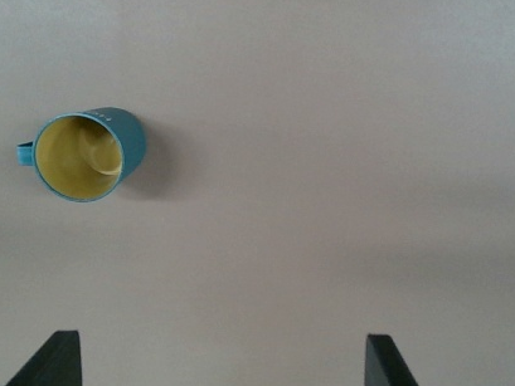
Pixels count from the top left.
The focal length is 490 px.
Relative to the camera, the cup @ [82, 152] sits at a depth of 523 mm.
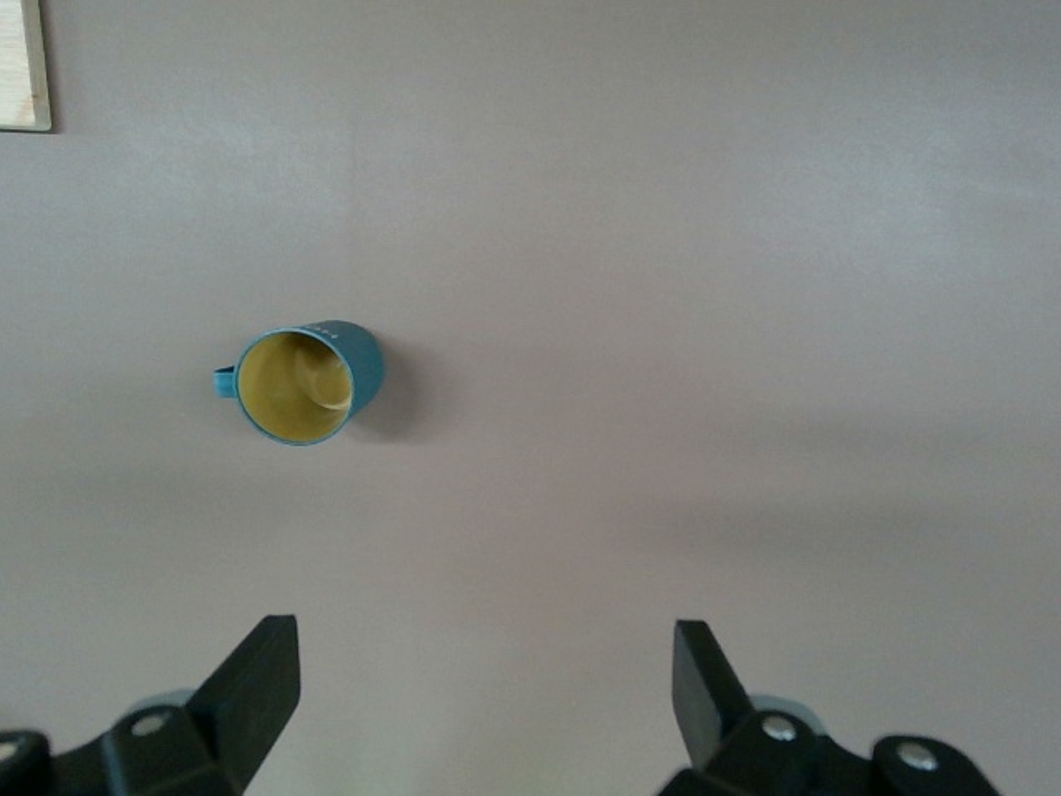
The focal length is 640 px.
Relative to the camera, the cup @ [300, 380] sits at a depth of 524 mm.
